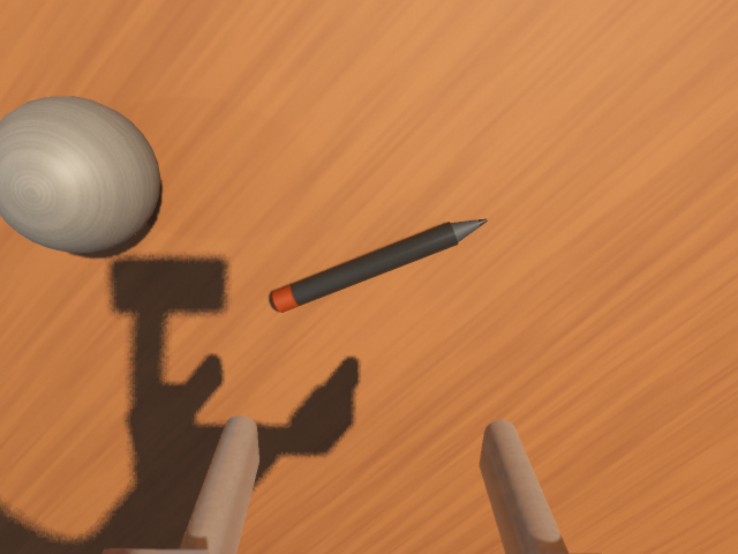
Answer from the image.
- direct distance the marker @ (373, 264)–the ball @ (70, 174): 0.118 m
- direct distance point (403, 27)–point (221, 177): 0.096 m
- direct distance point (533, 248)–point (699, 6): 0.111 m
